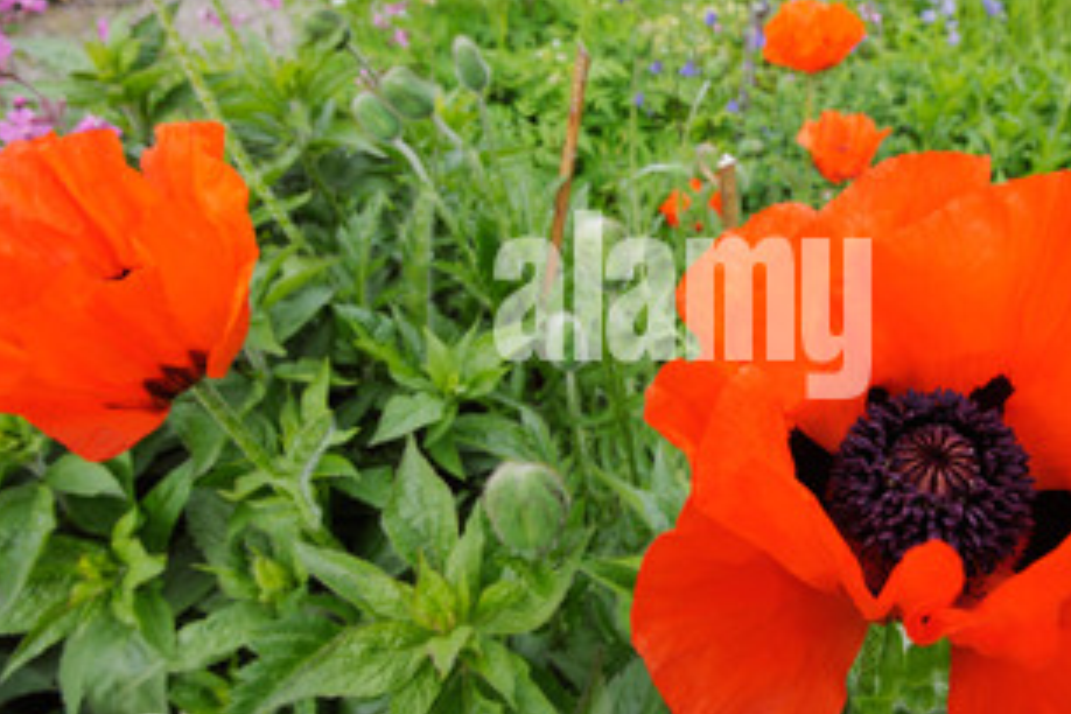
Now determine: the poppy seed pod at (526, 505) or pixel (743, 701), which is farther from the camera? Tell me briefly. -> The more distant is the poppy seed pod at (526, 505).
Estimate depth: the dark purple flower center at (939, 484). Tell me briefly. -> I'd say 199 millimeters.
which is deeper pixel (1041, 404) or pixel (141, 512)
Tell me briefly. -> That would be pixel (141, 512).
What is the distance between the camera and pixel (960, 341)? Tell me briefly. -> About 212 millimeters from the camera.
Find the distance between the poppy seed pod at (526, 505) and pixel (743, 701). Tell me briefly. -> approx 95 millimeters
